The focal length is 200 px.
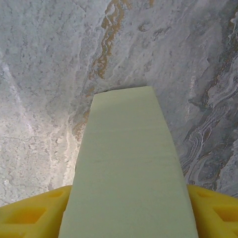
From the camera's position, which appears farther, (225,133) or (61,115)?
(225,133)

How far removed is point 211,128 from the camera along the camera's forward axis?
0.16 meters

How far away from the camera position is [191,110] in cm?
14.8

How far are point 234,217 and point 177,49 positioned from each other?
0.308 ft

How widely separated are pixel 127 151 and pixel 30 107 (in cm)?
8.3

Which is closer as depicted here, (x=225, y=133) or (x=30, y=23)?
(x=30, y=23)

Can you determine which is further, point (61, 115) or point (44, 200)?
point (61, 115)

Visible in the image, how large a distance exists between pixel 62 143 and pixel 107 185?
9.3 cm

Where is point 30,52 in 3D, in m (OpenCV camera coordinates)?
(-0.050, -0.037, 0.111)

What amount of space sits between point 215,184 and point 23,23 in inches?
8.93

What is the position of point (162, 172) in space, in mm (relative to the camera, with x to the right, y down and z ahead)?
(15, 19, 69)

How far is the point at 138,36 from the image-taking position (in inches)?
4.42

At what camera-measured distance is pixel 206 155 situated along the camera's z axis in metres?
0.18

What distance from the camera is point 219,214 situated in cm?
6.8

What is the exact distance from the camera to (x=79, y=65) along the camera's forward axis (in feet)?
0.39

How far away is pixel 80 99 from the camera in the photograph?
0.13 metres

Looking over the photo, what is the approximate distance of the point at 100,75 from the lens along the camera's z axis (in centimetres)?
12.3
